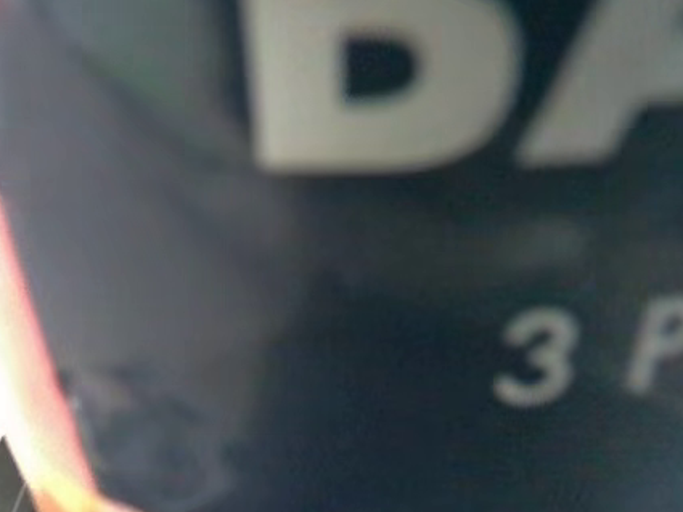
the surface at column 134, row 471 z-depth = 2.6 in.
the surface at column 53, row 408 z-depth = 2.5 in.
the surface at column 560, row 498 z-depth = 2.5 in.
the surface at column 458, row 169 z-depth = 1.9 in.
